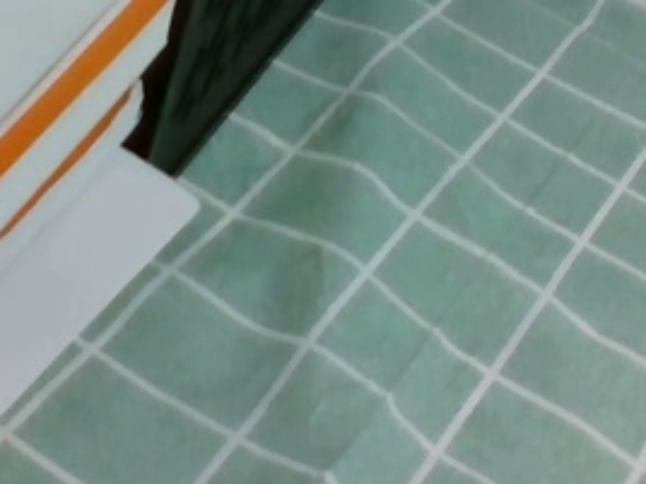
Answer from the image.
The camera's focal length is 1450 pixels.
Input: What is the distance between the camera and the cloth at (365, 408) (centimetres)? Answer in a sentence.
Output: Looking through the camera, the cloth at (365, 408) is about 39.9 centimetres away.
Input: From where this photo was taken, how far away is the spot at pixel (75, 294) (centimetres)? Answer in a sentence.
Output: In camera coordinates, the spot at pixel (75, 294) has a depth of 33.2 centimetres.
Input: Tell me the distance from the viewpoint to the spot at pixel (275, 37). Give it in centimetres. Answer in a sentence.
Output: Measured from the camera, the spot at pixel (275, 37) is 49.1 centimetres away.
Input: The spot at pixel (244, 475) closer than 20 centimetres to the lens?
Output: no
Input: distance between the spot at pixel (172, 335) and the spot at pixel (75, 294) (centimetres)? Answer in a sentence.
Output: A string stretched from the spot at pixel (172, 335) to the spot at pixel (75, 294) would measure 6.8 centimetres.
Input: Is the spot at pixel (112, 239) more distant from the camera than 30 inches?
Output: no
